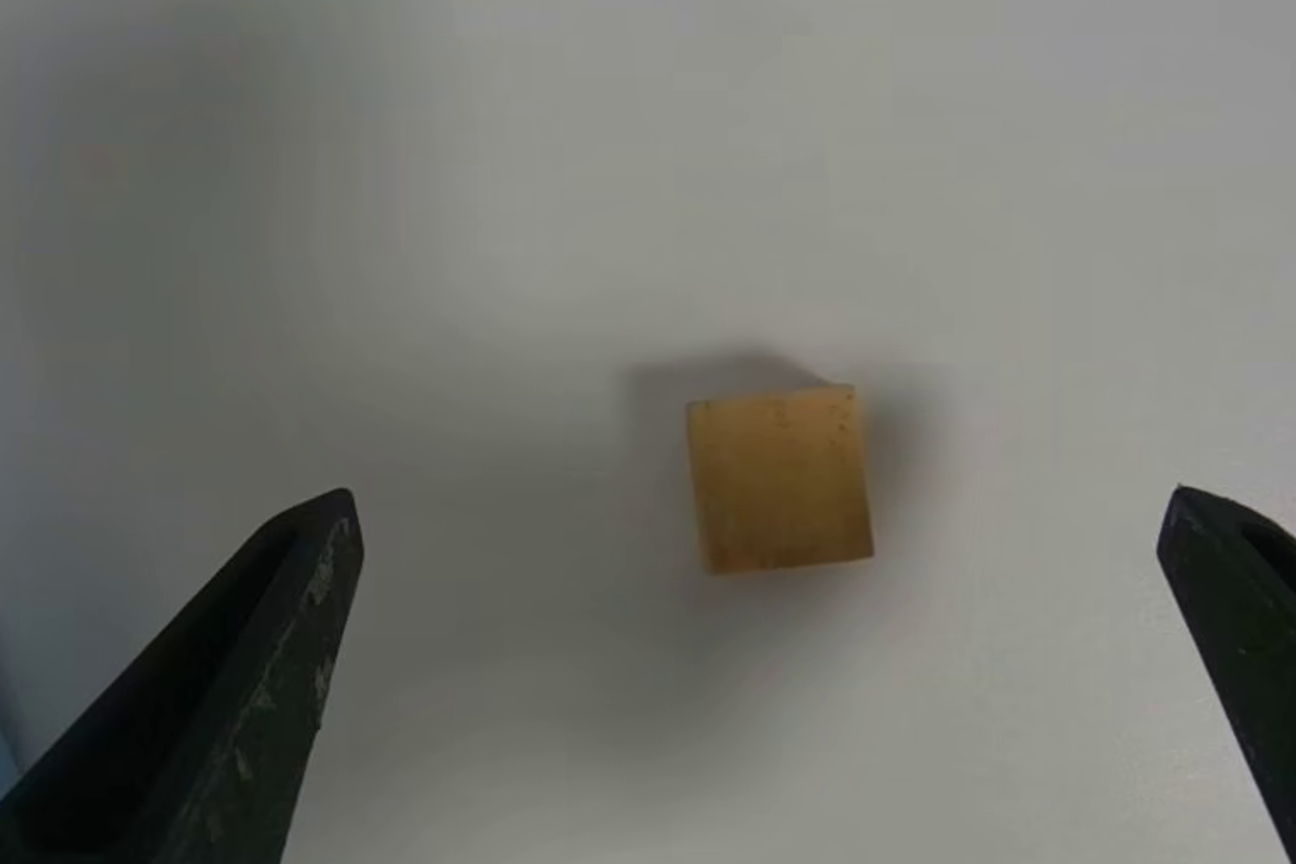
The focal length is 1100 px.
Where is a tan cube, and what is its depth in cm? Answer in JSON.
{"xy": [776, 443], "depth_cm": 16.1}
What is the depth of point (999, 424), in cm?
18.3
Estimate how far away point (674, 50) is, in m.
0.184
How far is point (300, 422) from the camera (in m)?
0.195
